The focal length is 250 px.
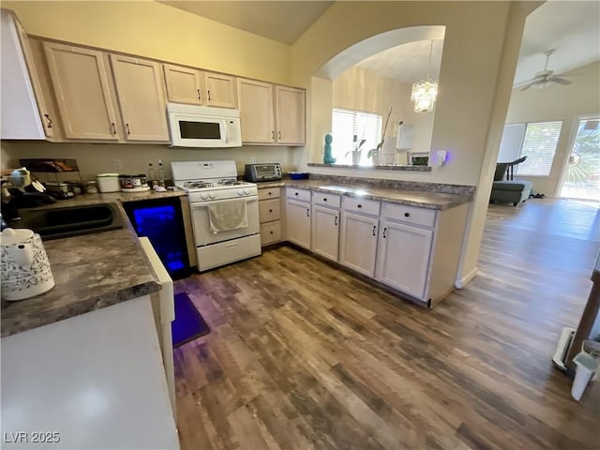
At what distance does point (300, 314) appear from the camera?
6.76ft

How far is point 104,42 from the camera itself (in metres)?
2.41

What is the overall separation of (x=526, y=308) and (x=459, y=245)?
70cm

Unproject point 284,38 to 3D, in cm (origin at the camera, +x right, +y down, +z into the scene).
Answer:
(-21, -256, 345)

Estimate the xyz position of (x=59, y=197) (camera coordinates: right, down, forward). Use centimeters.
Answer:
(-205, -24, 213)

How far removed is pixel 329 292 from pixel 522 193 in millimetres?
6160

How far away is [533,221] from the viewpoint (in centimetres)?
459

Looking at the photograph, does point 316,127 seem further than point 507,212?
No

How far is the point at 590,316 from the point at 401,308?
3.50 ft

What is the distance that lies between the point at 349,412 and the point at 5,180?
2378 mm

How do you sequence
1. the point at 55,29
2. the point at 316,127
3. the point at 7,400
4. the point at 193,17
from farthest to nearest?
1. the point at 316,127
2. the point at 193,17
3. the point at 55,29
4. the point at 7,400

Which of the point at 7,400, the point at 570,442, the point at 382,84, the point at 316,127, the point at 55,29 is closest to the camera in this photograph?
the point at 7,400

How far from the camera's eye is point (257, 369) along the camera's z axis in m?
1.55

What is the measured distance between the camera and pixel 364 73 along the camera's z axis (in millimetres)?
4812

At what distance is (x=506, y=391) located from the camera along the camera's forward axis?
4.56 feet

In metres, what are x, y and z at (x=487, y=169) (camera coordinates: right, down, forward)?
(1.59, -0.47, 2.12)

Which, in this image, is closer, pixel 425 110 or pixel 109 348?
pixel 109 348

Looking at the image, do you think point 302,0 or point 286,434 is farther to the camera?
point 302,0

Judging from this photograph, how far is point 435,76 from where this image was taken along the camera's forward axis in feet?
17.5

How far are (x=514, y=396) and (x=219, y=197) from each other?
2716 mm

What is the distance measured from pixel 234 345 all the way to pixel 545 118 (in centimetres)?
942

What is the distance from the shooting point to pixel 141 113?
2467mm

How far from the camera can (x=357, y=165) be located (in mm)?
3045
